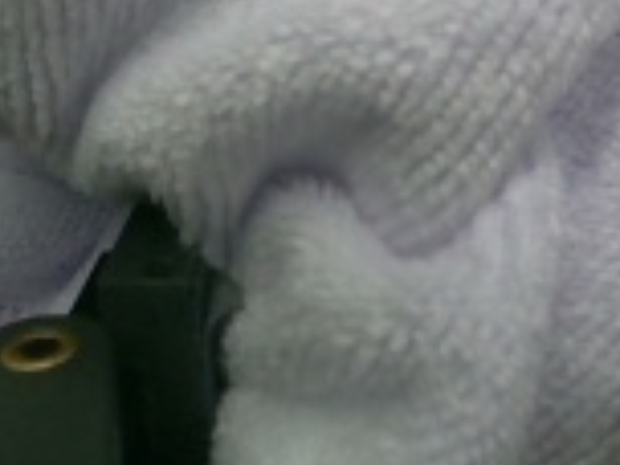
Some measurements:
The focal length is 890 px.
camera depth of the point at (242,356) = 3.0 in
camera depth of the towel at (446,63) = 2.6 in
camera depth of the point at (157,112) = 3.0 in
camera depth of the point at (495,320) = 2.7 in
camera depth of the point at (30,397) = 2.6 in
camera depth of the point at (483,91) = 2.6 in
